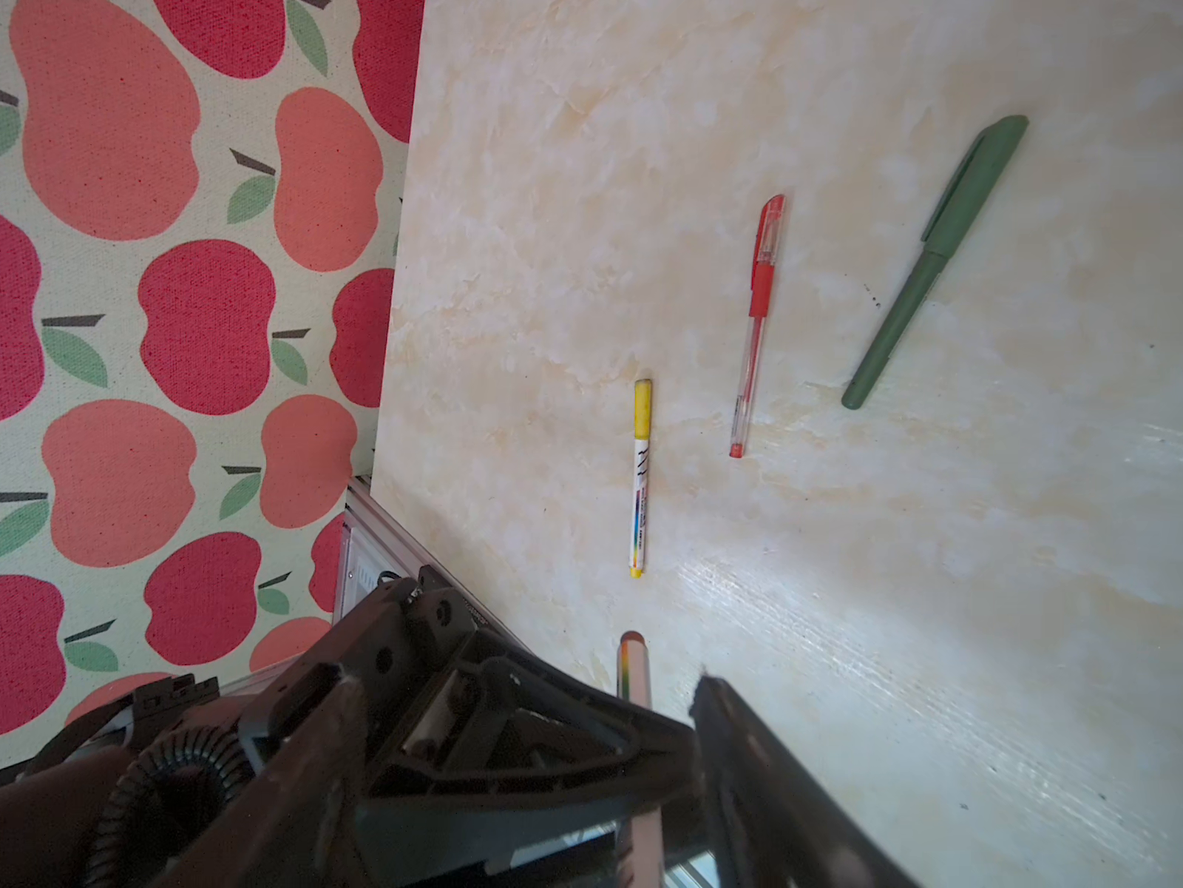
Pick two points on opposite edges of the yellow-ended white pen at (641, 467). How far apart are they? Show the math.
Real size ≈ 14.0 cm
Edges: (639, 577), (643, 380)
Size in pixels = √((643 − 639)² + (577 − 380)²) = 197 px
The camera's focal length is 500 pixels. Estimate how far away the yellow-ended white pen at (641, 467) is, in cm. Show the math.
Depth = focal length × real size / size in pixels = 500 × 14.0 / 197 = 35.5 cm
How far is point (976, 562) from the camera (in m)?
0.25
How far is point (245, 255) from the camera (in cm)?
56.1
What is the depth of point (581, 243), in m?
0.41
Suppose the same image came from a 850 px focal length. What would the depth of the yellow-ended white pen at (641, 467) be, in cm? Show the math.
Depth = focal length × real size / size in pixels = 850 × 14.0 / 197 = 60.4 cm
